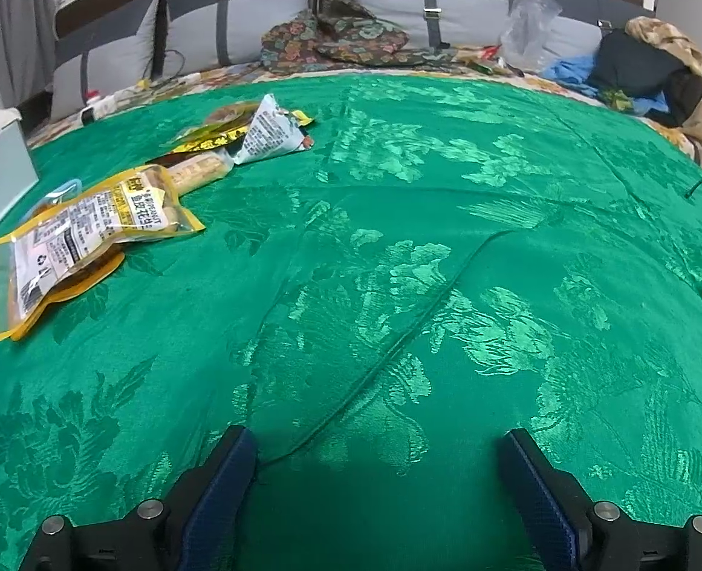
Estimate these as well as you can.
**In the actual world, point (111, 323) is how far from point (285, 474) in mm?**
124 millimeters

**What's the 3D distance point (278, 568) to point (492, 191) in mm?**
238 millimeters

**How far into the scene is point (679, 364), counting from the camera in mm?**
125 millimeters

